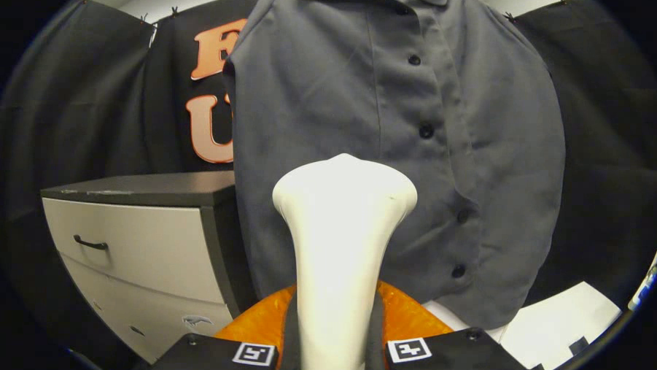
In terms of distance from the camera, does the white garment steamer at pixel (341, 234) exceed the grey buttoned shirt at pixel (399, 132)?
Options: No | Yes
No
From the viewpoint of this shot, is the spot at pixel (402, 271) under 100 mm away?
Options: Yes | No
No
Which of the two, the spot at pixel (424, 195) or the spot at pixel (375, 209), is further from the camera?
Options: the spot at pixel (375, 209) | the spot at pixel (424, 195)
the spot at pixel (424, 195)
